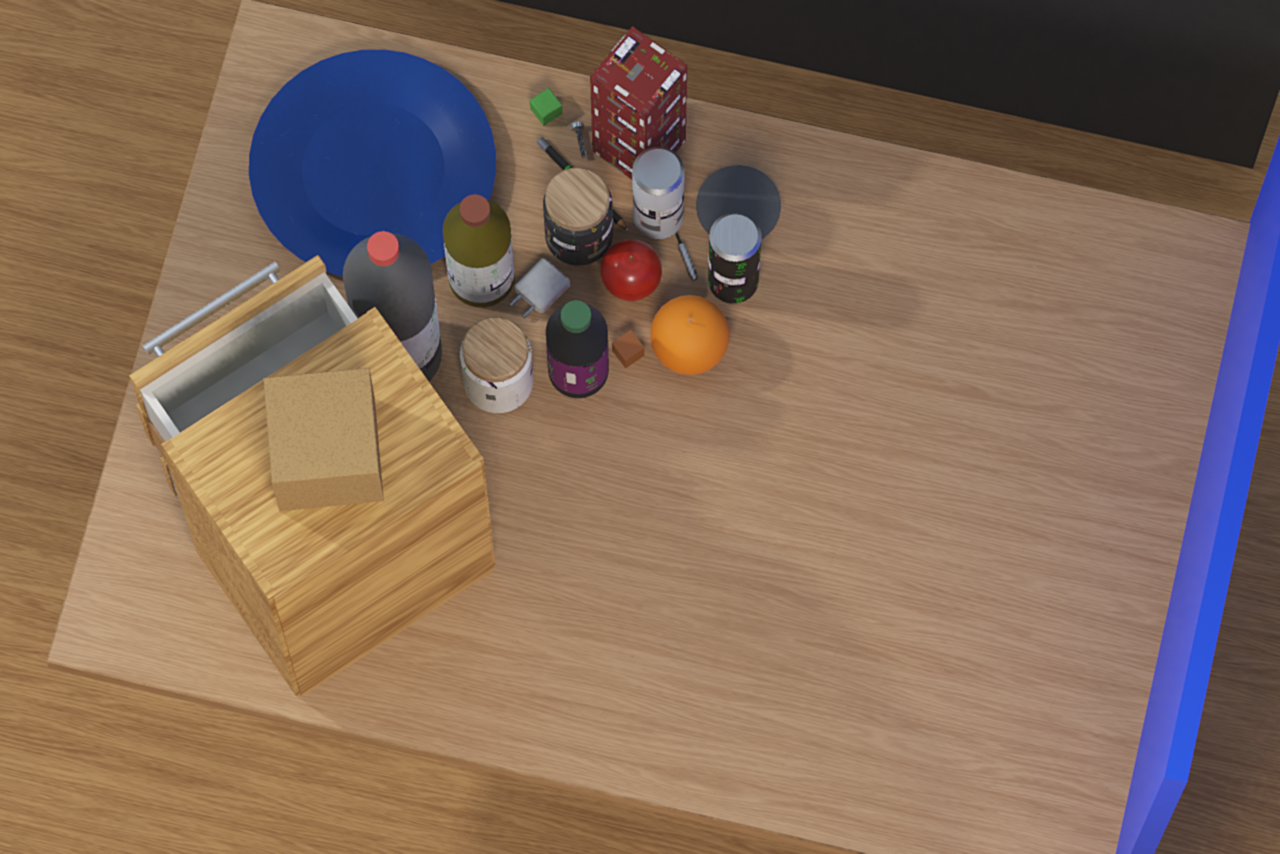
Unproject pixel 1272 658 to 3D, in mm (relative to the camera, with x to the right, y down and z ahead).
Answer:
(736, 269, 5230)

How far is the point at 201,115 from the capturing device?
545.2 cm

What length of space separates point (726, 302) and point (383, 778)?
83.2 centimetres

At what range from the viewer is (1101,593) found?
4583 mm

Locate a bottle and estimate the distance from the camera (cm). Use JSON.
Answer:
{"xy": [397, 293], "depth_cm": 441.6}

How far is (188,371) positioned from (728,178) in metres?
0.69

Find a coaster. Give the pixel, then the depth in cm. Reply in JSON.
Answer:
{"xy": [739, 197], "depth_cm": 471.8}

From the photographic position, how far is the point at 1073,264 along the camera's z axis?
15.413 feet

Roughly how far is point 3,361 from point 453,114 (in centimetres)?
86.7

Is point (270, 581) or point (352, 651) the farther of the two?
point (352, 651)

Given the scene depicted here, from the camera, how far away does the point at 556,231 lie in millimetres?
4619

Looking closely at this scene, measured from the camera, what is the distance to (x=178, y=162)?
543.2 cm

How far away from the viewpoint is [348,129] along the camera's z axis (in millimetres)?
4744

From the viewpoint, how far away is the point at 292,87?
4743 mm

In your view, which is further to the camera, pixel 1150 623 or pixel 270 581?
pixel 1150 623

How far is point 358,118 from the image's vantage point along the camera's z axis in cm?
474.8

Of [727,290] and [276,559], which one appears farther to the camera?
[727,290]

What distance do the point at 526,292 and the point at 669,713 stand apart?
471 millimetres

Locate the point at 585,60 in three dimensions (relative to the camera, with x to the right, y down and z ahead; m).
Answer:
(-0.066, -0.446, 5.474)
